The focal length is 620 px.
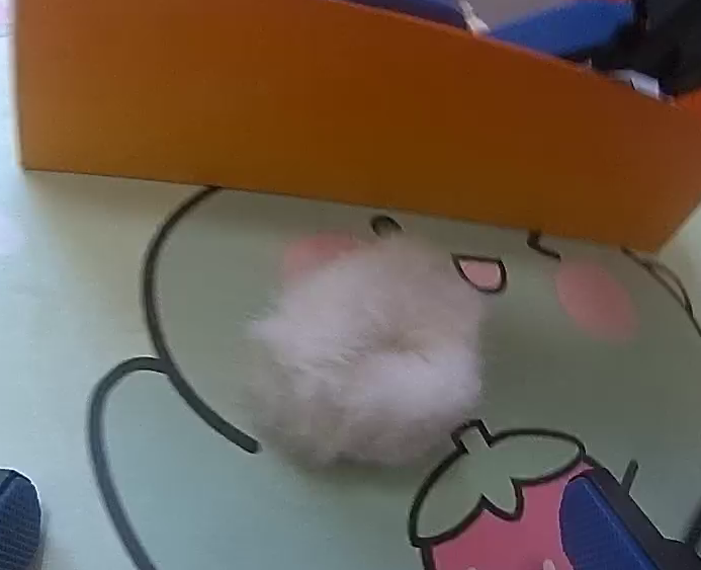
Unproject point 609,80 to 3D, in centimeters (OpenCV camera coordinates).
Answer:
(7.4, -5.8, 16.2)

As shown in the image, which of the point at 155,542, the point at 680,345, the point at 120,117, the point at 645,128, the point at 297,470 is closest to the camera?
the point at 155,542

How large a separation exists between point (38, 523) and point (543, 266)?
0.557 ft

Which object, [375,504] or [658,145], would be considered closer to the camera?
[375,504]

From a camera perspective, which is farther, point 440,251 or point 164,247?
point 440,251

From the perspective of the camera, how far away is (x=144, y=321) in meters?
0.145

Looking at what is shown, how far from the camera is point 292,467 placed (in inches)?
5.26

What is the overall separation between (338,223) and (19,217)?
0.092 metres

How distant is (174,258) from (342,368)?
0.061 metres

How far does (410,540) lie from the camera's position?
0.428 feet

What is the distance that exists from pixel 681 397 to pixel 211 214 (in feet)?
0.534

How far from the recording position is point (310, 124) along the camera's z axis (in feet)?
0.545

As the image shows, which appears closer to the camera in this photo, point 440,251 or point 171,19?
point 171,19

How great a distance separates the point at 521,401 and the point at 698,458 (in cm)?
7.0

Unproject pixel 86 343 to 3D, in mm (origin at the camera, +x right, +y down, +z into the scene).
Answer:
(-61, 14, 136)

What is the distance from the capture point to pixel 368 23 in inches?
5.59

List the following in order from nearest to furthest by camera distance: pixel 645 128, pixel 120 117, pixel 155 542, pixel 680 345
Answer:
pixel 155 542 → pixel 120 117 → pixel 645 128 → pixel 680 345

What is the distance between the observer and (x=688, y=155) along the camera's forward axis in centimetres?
19.1

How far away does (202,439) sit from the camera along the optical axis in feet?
0.429

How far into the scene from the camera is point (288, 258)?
17.2 centimetres

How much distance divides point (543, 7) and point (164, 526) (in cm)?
26.1

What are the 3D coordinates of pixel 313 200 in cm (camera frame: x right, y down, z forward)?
(-1.1, -2.5, 19.0)

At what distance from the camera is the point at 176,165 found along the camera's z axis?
0.561 ft
